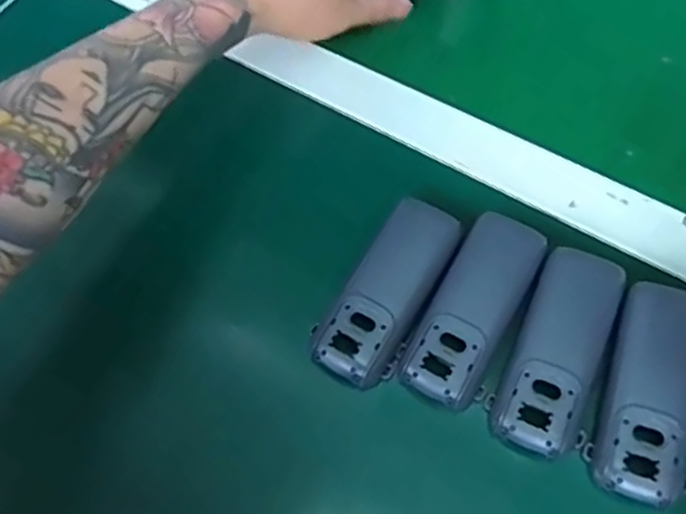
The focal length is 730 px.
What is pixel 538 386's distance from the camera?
14.51 inches

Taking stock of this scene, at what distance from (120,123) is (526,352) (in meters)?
0.23

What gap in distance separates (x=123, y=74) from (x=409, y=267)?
0.588 feet

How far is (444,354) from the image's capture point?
1.242ft

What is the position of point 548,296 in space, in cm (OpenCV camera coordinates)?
(10.8, 2.0, 38.6)

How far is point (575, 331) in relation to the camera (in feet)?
1.24

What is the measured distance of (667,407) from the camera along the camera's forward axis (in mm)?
359

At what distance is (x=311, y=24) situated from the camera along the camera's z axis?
459 mm

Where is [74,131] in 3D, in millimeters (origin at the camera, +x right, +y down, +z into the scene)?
(-125, -59, 338)

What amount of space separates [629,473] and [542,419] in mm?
44

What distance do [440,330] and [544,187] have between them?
0.393 feet

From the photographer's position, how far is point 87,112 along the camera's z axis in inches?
13.61

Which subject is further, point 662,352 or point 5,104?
point 662,352

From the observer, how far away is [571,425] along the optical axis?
0.36m

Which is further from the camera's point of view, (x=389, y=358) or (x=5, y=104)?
(x=389, y=358)

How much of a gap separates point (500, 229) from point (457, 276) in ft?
0.12

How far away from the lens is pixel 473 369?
378 mm

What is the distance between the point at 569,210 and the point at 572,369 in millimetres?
105

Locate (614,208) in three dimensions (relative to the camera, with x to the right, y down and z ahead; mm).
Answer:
(158, -29, 428)

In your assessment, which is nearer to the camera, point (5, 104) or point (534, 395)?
point (5, 104)

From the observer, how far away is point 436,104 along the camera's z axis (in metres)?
0.48
